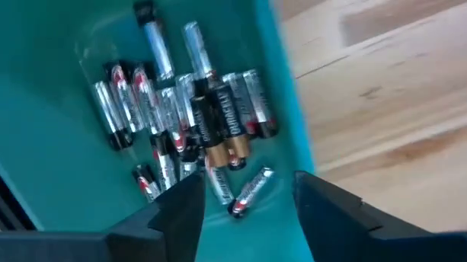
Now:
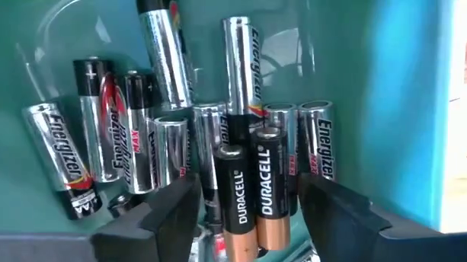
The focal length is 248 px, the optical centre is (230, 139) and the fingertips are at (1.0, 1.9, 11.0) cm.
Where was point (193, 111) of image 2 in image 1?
[175, 80]
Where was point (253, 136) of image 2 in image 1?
[212, 90]
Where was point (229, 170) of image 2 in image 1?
[198, 107]
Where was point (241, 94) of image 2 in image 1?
[200, 67]
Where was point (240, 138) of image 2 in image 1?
[205, 92]
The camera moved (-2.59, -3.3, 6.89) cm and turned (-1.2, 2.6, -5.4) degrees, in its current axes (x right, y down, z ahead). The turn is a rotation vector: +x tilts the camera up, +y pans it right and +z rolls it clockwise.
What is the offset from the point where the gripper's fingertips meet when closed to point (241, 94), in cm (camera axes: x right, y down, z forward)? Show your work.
Same point in image 1: (200, 67)
Lens distortion: small
Corrected for the turn = (200, 67) rotated by (1.2, -2.6, 5.4) degrees = (196, 58)
Shift in x = 196 − 241 = -45 px
Pixels from centre = 196 − 230 = -34 px
Depth = (focal length × move right − pixels from centre × move ahead) / shift = (248 × (-2.59) − (-34) × 6.89) / (-45) = (-642.32 − (-234.26)) / (-45) = -408.06 / (-45) = 9.1 cm
Right of the camera = (x − centre x) × depth / focal length = (241 − 230) × 9.1 / 248 = 0.4 cm
Down from the camera = (y − centre y) × depth / focal length = (94 − 139) × 9.1 / 248 = -1.7 cm
From the fingertips = (right, down, depth) − fingertips = (0.4, -1.7, 9.1) − (1.0, 1.9, 11.0) = (-0.6, -3.6, -1.9) cm
Between the fingers? no
